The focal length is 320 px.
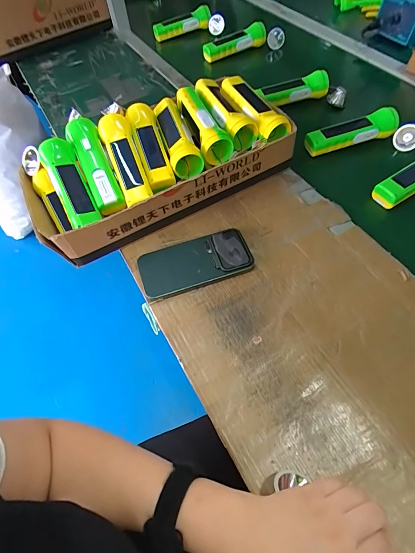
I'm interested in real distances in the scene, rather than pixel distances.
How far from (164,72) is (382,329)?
2.552 feet

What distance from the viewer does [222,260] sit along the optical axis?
0.46 m

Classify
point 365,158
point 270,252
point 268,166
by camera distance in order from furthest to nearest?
point 365,158 → point 268,166 → point 270,252

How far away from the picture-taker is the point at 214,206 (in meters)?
0.54

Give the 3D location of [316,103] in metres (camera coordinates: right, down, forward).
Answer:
(0.241, -0.382, 0.702)

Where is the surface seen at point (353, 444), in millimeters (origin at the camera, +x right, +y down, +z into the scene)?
(156, 180, 341)

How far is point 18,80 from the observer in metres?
1.22

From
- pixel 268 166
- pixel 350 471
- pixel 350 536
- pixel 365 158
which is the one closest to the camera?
pixel 350 536

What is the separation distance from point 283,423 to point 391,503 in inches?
4.72

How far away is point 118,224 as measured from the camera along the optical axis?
1.509ft

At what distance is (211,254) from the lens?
47.2 cm

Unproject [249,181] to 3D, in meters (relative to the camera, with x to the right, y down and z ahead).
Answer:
(0.072, -0.162, 0.543)

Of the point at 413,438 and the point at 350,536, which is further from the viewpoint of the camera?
the point at 413,438

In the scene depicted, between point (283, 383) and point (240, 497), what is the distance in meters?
0.14

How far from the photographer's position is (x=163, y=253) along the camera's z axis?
486 mm

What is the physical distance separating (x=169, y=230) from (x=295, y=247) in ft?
0.66

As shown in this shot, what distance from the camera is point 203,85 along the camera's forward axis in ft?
1.86

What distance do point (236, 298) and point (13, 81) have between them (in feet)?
4.46

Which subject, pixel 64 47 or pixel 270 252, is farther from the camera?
pixel 64 47

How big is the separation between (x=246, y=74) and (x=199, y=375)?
0.89 meters

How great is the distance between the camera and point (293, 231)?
0.50 metres

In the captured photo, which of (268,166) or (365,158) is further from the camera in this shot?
(365,158)

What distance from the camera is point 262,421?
359 mm
